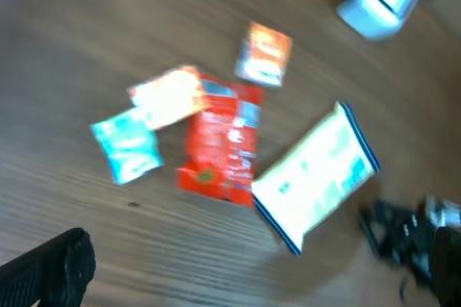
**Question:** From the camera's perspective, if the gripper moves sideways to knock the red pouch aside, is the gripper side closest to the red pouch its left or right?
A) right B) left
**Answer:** B

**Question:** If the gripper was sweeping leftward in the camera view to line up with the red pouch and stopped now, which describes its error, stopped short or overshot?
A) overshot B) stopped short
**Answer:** B

